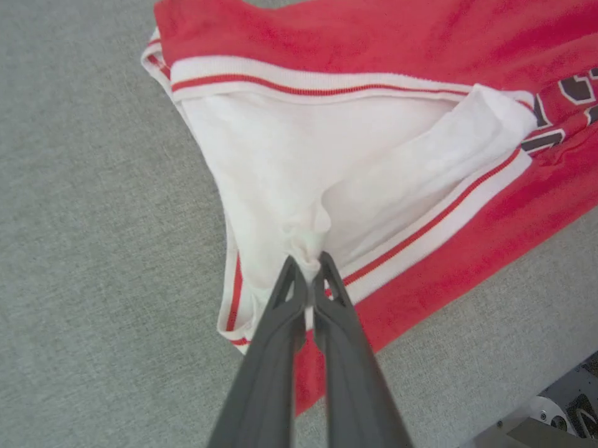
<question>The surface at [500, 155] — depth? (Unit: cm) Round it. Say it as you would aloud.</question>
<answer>Fifteen centimetres</answer>
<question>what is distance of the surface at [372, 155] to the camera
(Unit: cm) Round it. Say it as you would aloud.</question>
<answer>Fifteen centimetres</answer>
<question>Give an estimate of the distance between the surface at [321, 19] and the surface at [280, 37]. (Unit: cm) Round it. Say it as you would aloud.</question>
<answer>Three centimetres</answer>
